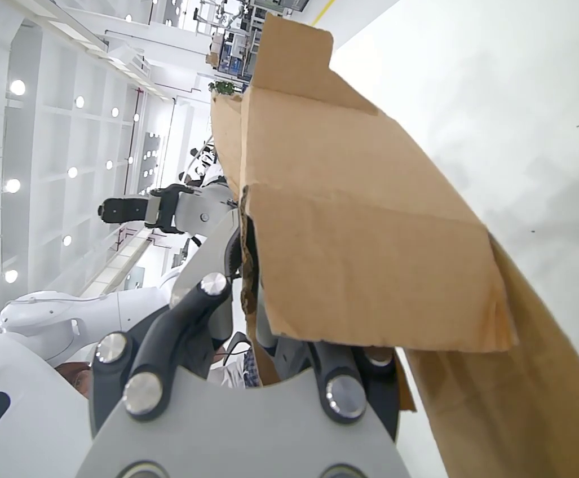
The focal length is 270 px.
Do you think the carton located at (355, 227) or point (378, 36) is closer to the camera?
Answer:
the carton located at (355, 227)
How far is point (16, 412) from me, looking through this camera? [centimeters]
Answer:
27.2 centimeters
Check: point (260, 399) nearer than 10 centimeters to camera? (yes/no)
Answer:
yes
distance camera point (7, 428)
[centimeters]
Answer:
25.5 centimeters
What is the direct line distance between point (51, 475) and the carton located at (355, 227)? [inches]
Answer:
16.6 inches
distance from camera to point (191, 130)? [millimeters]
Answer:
6047 millimeters
